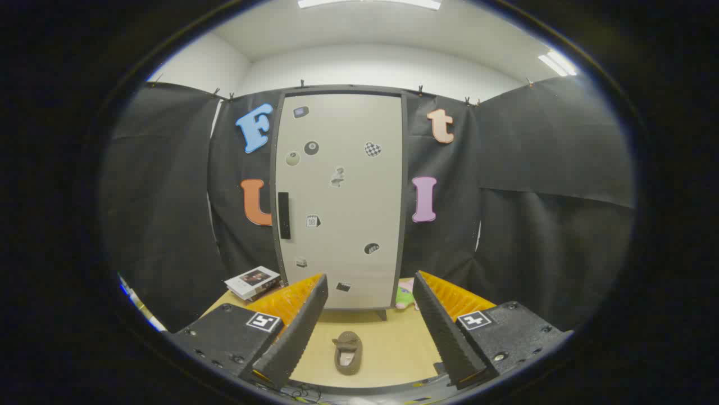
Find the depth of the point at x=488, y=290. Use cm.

Roughly 88cm.

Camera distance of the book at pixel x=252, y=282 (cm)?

Roughly 65cm from the viewpoint.

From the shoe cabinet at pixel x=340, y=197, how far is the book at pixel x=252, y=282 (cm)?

66cm

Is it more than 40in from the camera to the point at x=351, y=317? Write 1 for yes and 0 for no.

0

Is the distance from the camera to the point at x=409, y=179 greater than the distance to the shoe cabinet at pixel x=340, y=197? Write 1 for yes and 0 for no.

1

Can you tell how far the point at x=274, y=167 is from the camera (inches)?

18in or so.

